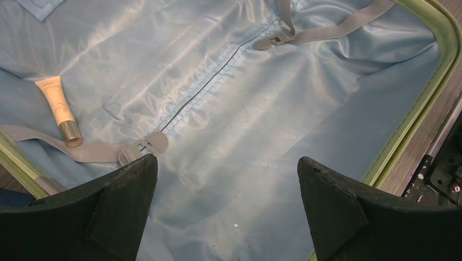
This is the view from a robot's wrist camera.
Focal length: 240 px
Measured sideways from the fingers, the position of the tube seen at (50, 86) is 9.4 inches left.
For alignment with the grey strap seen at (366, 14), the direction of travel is right.
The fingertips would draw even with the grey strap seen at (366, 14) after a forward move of 9.3 inches.
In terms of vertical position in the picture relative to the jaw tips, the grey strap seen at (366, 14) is further up.
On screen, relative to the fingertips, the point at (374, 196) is lower.
